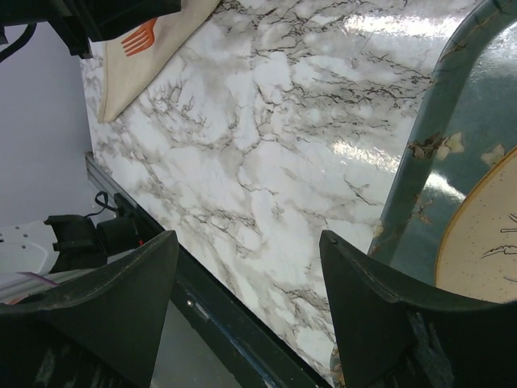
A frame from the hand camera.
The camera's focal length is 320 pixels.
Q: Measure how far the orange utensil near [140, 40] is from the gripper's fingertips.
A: about 11.8 inches
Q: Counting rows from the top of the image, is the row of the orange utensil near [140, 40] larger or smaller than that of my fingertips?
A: smaller
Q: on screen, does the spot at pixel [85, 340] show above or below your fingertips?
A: below
